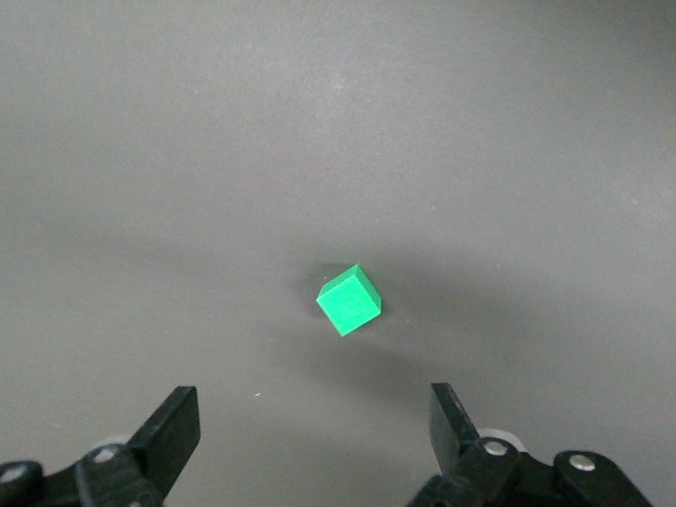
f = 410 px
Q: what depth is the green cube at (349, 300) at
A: roughly 0.302 meters
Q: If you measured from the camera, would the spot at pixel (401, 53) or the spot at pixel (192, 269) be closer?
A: the spot at pixel (401, 53)
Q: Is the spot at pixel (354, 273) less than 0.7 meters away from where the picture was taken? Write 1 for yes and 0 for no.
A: 1
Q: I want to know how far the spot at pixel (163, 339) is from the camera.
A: roughly 0.356 meters
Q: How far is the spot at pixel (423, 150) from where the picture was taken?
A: roughly 0.304 meters
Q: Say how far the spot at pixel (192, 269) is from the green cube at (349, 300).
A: roughly 0.137 meters
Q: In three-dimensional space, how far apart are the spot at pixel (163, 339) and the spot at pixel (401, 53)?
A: roughly 0.302 meters
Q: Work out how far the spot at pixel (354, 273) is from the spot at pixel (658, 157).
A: roughly 0.233 meters
